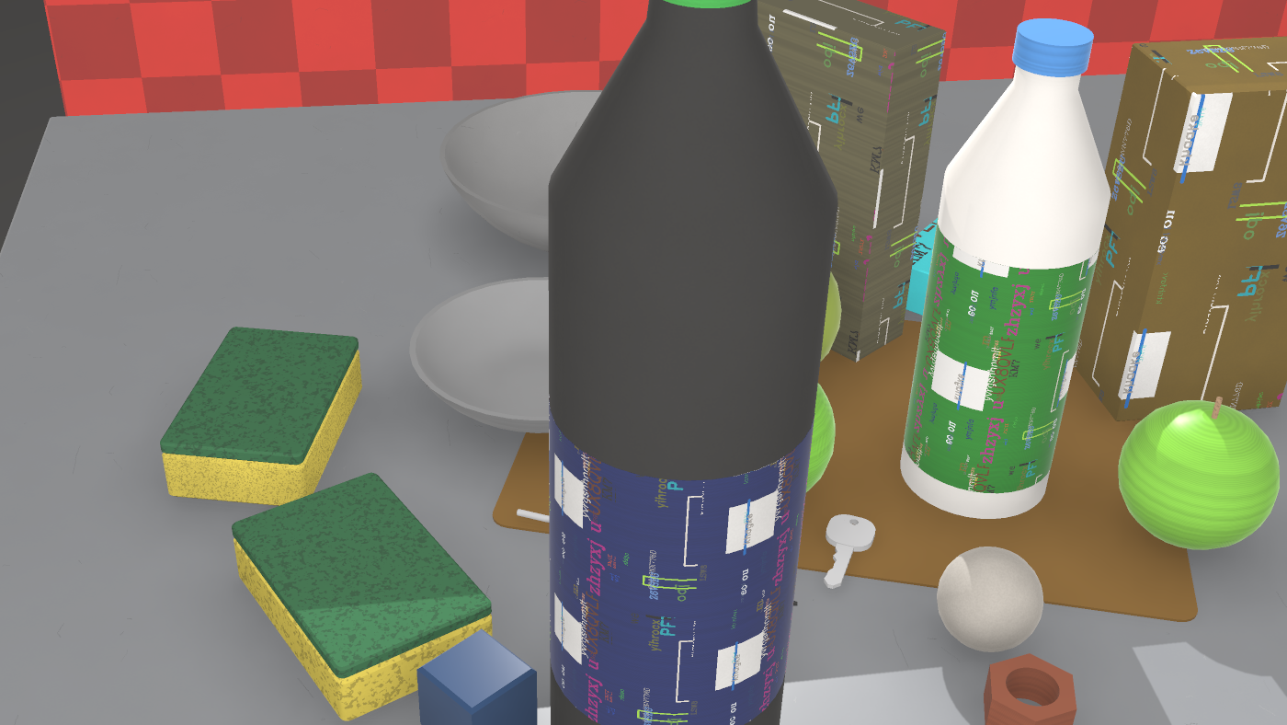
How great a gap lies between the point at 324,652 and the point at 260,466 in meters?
0.13

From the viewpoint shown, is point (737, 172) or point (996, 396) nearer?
point (737, 172)

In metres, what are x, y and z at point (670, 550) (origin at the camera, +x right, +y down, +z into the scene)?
(0.009, 0.060, 0.485)

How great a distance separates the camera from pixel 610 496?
1.577 feet

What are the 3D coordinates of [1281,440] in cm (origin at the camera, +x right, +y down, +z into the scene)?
(32.0, 3.9, 76.5)

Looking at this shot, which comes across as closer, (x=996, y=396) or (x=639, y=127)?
(x=639, y=127)

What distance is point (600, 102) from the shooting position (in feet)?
1.46

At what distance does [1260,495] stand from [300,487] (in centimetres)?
42.1

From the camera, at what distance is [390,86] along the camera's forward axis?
46.12 inches

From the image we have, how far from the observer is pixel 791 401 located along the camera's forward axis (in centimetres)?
47.1

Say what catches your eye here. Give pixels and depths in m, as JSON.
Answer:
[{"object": "ball", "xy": [990, 599], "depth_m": 0.606}, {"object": "key", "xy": [847, 542], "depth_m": 0.681}]

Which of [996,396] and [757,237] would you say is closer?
[757,237]

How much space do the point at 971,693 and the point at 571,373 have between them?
9.68 inches

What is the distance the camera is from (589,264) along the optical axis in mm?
442

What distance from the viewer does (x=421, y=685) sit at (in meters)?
0.57

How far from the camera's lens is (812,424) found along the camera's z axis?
49.7 cm

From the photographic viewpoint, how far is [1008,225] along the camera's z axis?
0.62 m

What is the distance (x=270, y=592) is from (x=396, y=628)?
62 mm
